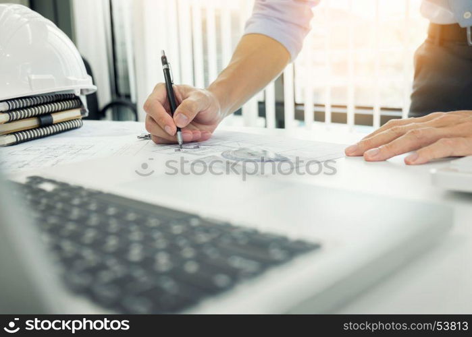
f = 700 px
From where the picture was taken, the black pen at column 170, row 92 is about 947 millimeters away.
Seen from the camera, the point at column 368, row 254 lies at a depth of 543 millimeters.
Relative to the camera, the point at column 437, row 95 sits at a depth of 1080 millimeters.
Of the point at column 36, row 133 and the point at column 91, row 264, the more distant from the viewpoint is the point at column 36, row 133.
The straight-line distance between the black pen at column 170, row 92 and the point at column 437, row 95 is 423 millimeters.
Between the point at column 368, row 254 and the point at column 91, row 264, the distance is 213 millimeters.
